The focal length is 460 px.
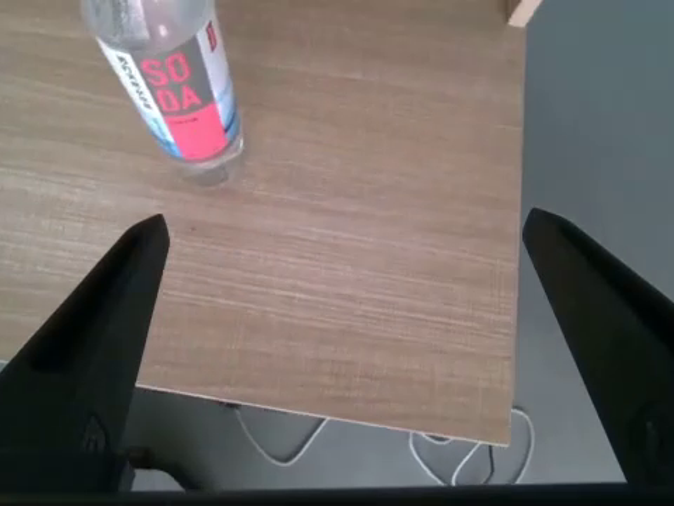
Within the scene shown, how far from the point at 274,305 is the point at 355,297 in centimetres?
5.3

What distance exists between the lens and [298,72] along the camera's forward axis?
35.0 centimetres

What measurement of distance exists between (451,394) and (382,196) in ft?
0.449

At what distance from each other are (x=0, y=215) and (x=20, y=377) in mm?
280

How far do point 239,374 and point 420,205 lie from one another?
165 mm

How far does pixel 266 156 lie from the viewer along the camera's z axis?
0.324 meters

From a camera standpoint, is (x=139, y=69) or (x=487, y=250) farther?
(x=487, y=250)

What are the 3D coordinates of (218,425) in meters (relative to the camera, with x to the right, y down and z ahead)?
(-0.237, 0.343, 0.901)

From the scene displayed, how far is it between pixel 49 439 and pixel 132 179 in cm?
27.3

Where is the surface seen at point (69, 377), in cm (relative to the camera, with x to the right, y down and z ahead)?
(-4.7, 2.2, 7.8)

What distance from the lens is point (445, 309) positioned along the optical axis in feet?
0.994

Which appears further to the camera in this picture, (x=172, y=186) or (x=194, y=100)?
(x=172, y=186)

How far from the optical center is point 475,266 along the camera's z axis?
31.4 cm

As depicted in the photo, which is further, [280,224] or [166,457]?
[166,457]

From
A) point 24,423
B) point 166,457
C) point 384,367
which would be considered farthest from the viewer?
point 166,457

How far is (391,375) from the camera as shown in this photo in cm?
28.7

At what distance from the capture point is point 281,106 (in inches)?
13.34

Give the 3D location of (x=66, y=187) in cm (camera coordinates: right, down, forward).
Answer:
(-18.6, -4.5, 30.3)

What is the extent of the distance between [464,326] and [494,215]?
8.3 centimetres

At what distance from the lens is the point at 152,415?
0.889 metres

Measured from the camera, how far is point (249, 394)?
0.272 meters

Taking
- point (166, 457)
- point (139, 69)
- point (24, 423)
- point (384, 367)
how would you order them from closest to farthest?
point (24, 423), point (139, 69), point (384, 367), point (166, 457)

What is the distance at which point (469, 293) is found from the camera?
30.7cm
